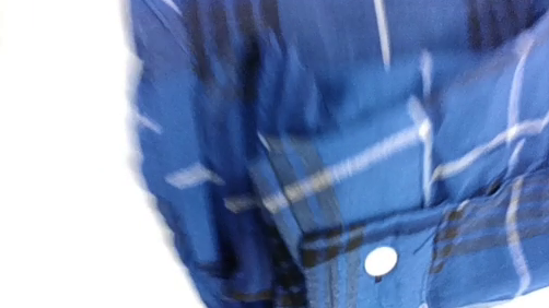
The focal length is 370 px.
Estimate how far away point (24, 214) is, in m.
0.141
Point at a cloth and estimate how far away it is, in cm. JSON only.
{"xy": [460, 105], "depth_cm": 12.3}
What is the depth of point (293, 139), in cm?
11.2
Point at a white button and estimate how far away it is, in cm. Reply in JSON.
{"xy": [381, 260], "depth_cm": 13.7}
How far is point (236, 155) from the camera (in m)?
0.129
